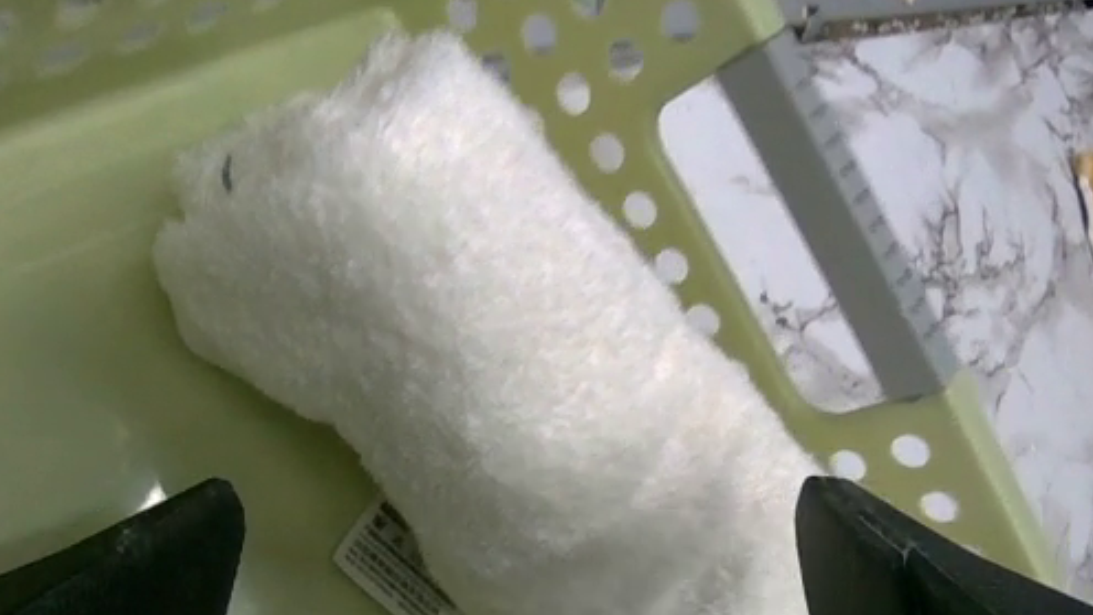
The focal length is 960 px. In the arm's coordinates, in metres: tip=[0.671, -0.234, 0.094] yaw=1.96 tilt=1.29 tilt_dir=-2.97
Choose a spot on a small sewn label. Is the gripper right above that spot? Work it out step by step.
Small sewn label: pixel (377, 556)
Going straight down, the gripper lands at: (517, 498)
Gap right in the picture ≈ 0.006 m, ignoring height (the point only appears left of the landing spot because of the viewpoint)
Gap up in the picture ≈ -0.001 m
Picture right, in the arm's axes = (cos(yaw), sin(yaw)) = (cos(1.96), sin(1.96)) = (-0.379, 0.925)
Picture up, in the arm's axes = (-sin(yaw), cos(yaw)) = (-0.925, -0.379)
Move = gap right * picture right + gap up * picture up = 0.006 * (-0.379, 0.925) + (-0.001) * (-0.925, -0.379) = (-0.001, 0.006) m
Target = tip + move = (0.671, -0.234) + (-0.001, 0.006) = (0.670, -0.228) m
Distance to move = sqrt((-0.001)^2 + 0.006^2) = 0.006 m
Lined up (within 0.02 m)? 0.006 < 0.02, so yes
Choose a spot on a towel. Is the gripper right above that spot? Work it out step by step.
Towel: pixel (402, 278)
Going straight down, the gripper lands at: (517, 498)
Gap right in the picture ≈ -0.029 m
Gap up in the picture ≈ 0.025 m
Picture right, in the arm's axes = (cos(yaw), sin(yaw)) = (cos(1.96), sin(1.96)) = (-0.379, 0.925)
Picture up, in the arm's axes = (-sin(yaw), cos(yaw)) = (-0.925, -0.379)
Move = gap right * picture right + gap up * picture up = -0.029 * (-0.379, 0.925) + 0.025 * (-0.925, -0.379) = (-0.012, -0.036) m
Target = tip + move = (0.671, -0.234) + (-0.012, -0.036) = (0.659, -0.270) m
Distance to move = sqrt((-0.012)^2 + (-0.036)^2) = 0.038 m
Lined up (within 0.02 m)? 0.038 >= 0.02, so no
